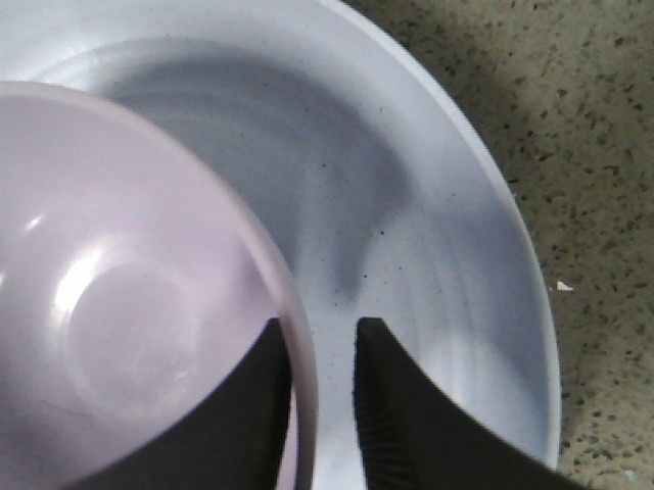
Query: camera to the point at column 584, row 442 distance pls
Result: 13.4 centimeters
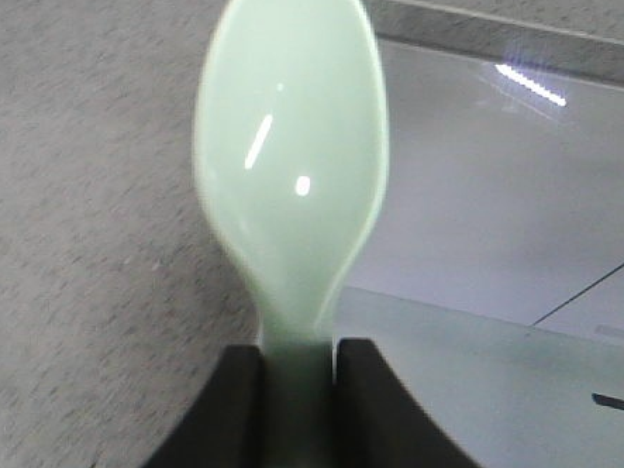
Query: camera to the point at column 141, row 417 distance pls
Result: 37.1 centimeters
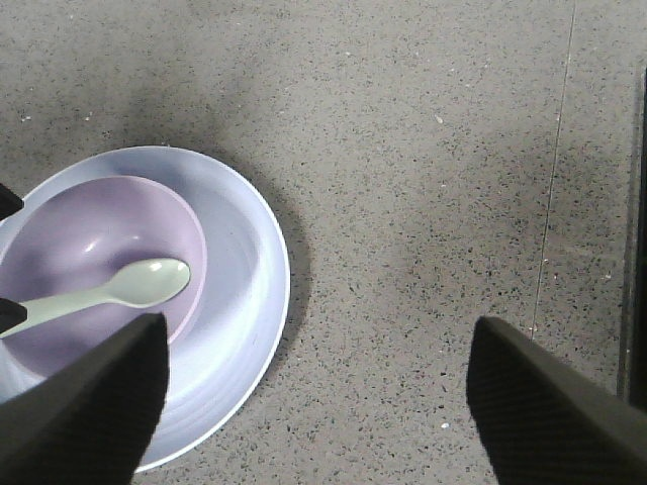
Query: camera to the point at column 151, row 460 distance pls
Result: 29.2 centimeters
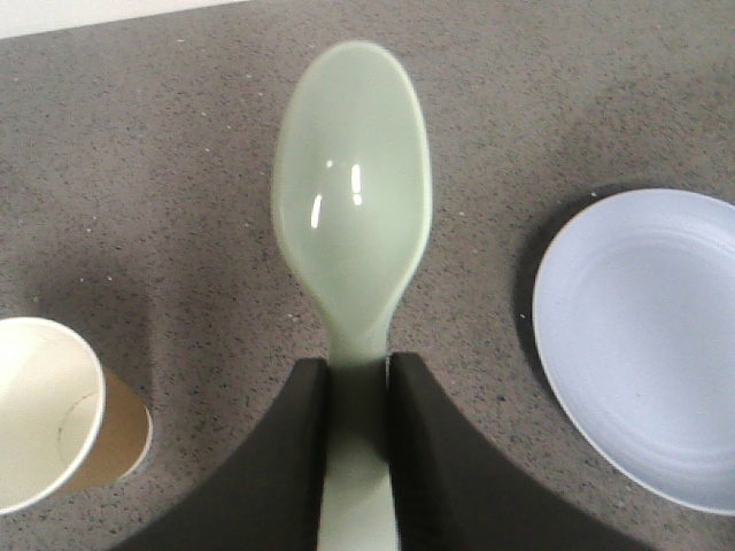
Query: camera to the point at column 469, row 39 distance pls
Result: 52.6 centimeters
